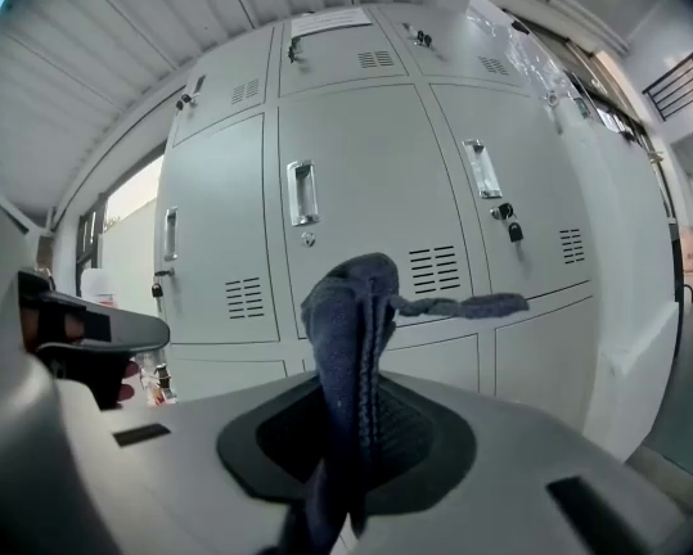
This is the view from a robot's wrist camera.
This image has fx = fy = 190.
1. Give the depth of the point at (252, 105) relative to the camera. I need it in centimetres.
30.6 centimetres.
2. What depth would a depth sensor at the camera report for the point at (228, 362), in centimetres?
29.5 centimetres.
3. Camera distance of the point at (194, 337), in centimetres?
30.4 centimetres.
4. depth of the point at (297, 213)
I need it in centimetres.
28.6 centimetres.
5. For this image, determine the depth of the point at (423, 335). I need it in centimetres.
26.3 centimetres.
